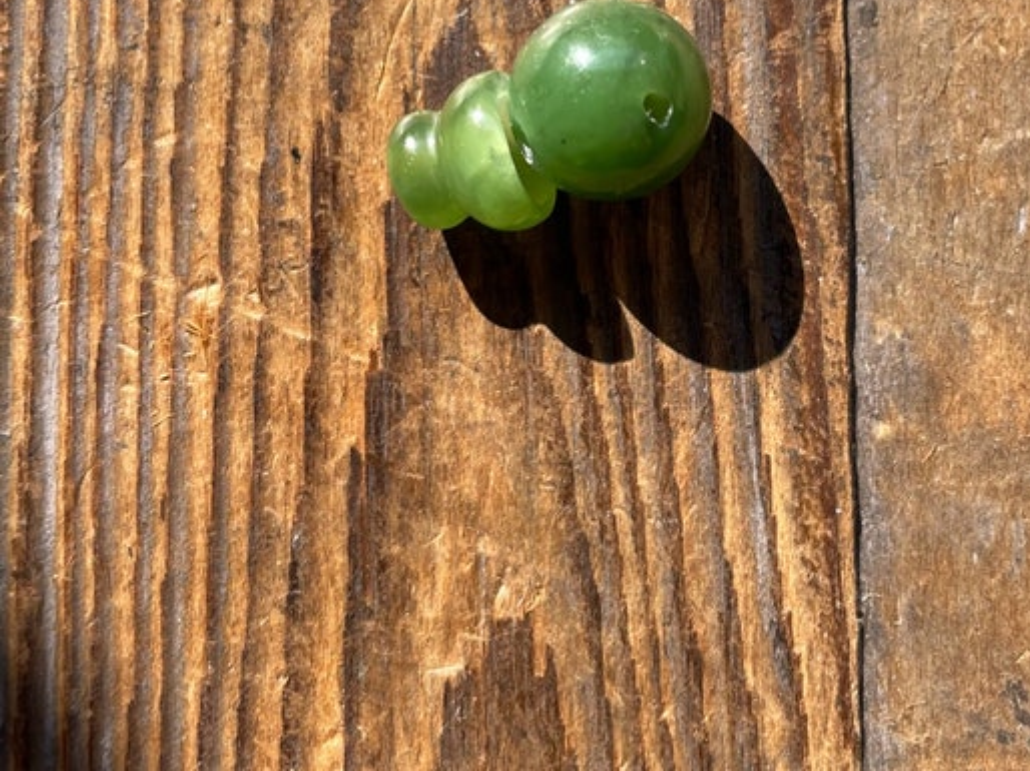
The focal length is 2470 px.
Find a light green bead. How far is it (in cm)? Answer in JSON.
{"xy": [489, 157], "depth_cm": 14.4}
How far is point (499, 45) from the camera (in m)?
0.151
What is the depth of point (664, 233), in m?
0.151
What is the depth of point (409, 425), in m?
0.150
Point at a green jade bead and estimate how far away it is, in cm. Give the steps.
Pixel: (560, 123)
Edges: (395, 191), (700, 59)
Size in the image = √((700 - 395)² + (191 - 59)²) = 332 px
Actual size ≈ 1.9 cm
Depth = focal length · actual size / size in the image = 2470 · 1.9 / 332 = 14.1 cm
